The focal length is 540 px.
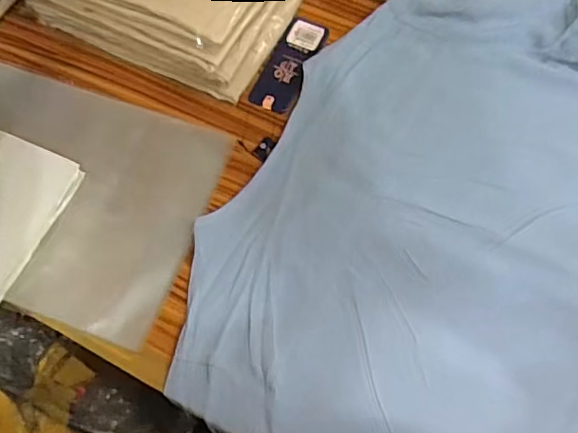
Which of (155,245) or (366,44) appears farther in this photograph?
(366,44)

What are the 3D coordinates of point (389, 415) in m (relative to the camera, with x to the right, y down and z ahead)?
(0.084, 0.168, 0.453)

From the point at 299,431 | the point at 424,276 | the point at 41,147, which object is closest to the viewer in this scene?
the point at 299,431

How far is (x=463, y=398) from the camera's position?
45.3 cm

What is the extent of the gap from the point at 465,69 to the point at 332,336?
318 millimetres

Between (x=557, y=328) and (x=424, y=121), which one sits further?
(x=424, y=121)

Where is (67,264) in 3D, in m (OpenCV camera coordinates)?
(-0.210, 0.046, 0.512)

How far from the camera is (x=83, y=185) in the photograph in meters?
0.538

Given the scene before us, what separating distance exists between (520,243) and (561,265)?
0.132ft

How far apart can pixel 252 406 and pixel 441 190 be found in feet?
0.882

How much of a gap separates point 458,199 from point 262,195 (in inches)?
7.45

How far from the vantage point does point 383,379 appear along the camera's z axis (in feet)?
1.521

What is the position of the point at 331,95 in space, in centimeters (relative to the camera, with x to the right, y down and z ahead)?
(4.4, -12.7, 56.5)

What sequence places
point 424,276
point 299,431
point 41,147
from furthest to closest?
point 41,147 → point 424,276 → point 299,431

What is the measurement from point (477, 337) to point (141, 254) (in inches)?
12.52

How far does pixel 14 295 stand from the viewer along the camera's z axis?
49.8cm

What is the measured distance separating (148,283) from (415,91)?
0.338 m

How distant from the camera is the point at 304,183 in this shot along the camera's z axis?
1.741ft

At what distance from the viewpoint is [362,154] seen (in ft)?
1.792

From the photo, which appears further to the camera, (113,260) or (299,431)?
(113,260)

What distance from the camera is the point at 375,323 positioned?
0.481 meters

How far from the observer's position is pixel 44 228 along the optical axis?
20.61 inches

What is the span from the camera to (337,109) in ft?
1.839
